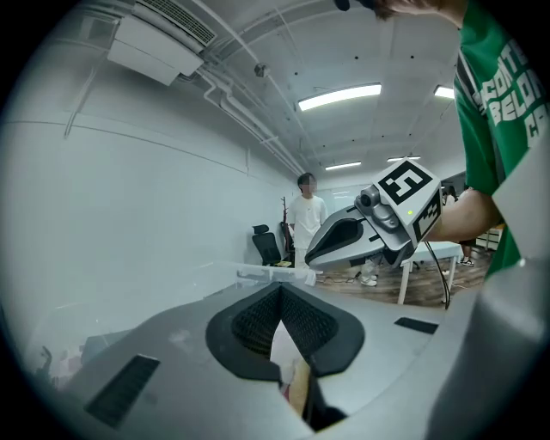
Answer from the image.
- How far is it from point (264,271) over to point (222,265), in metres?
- approximately 0.20 m
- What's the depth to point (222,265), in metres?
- approximately 0.50 m
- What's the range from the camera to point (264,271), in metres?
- approximately 0.43 m
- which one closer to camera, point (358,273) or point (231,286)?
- point (231,286)
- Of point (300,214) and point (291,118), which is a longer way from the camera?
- point (291,118)
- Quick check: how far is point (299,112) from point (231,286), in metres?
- approximately 3.57 m
